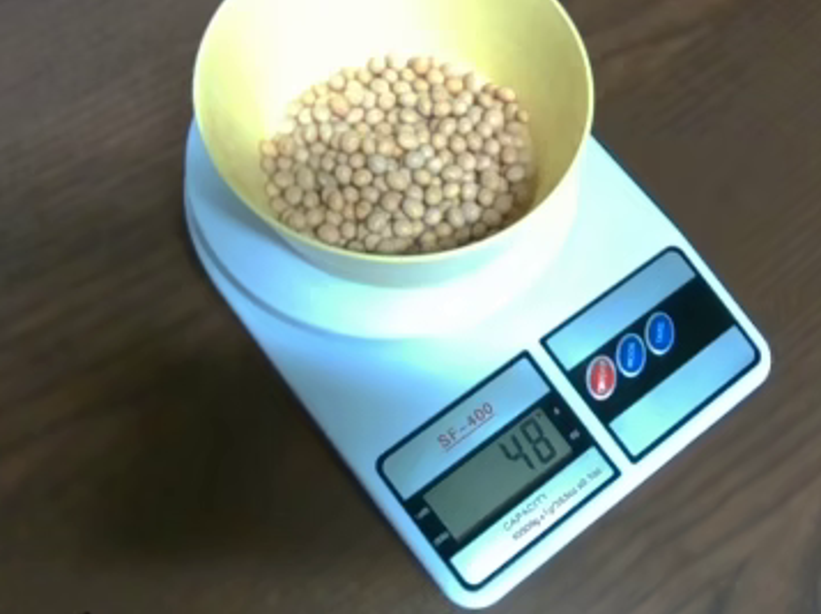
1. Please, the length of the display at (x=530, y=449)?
5.0 centimetres.
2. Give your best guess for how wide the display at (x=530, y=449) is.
1.9 centimetres.
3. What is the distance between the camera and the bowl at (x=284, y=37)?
24.7 centimetres.
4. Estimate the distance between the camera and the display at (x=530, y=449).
26.0 centimetres.
